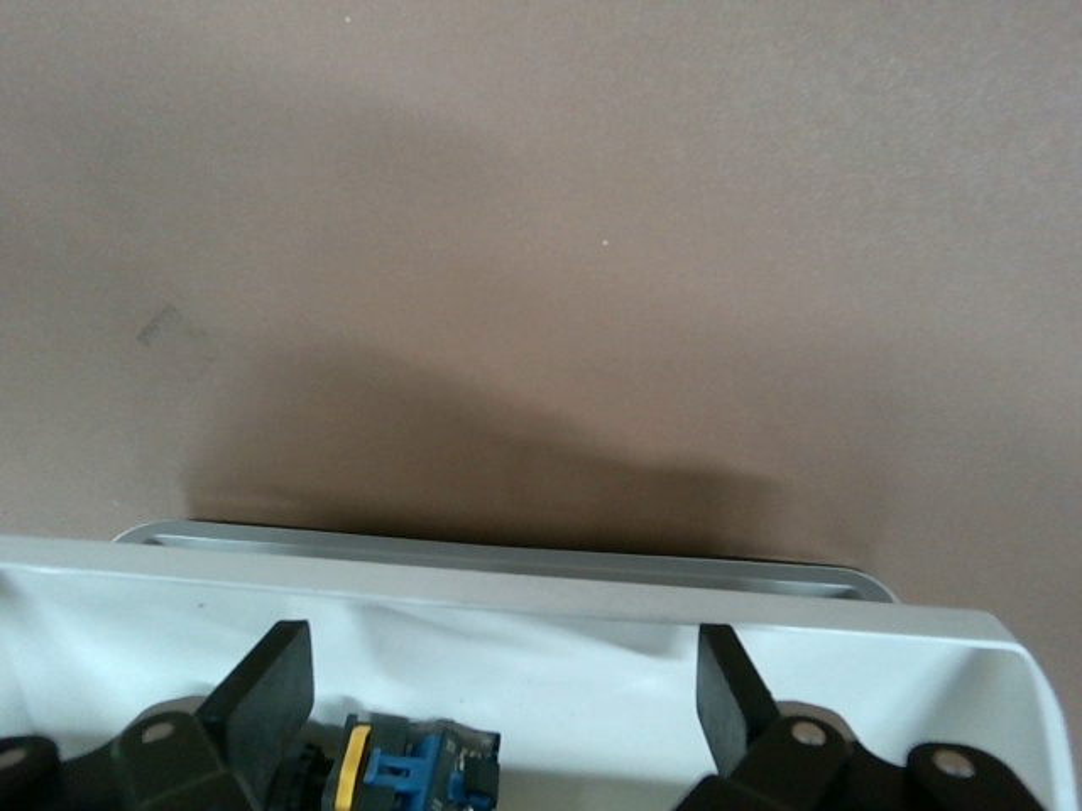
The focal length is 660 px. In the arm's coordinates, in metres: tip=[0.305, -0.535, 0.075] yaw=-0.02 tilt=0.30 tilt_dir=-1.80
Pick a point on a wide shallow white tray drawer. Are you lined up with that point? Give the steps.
Wide shallow white tray drawer: at (509, 634)
Spot straight below the gripper: (512, 615)
Gap right in the image ≈ -0.001 m
Gap up in the image ≈ -0.007 m
Image right, in the arm's axes = (cos(yaw), sin(yaw)) = (cos(-0.02), sin(-0.02)) = (1.000, -0.020)
Image up, in the arm's axes = (-sin(yaw), cos(yaw)) = (0.020, 1.000)
Move = gap right × image right + gap up × image up = -0.001 × (1.000, -0.020) + (-0.007) × (0.020, 1.000) = (-0.001, -0.007) m
Goal = tip + move = (0.305, -0.535) + (-0.001, -0.007) = (0.304, -0.542) m
Distance to move = √((-0.001)² + (-0.007)²) = 0.007 m
Lined up (within 0.02 m)? 0.007 < 0.02, so yes
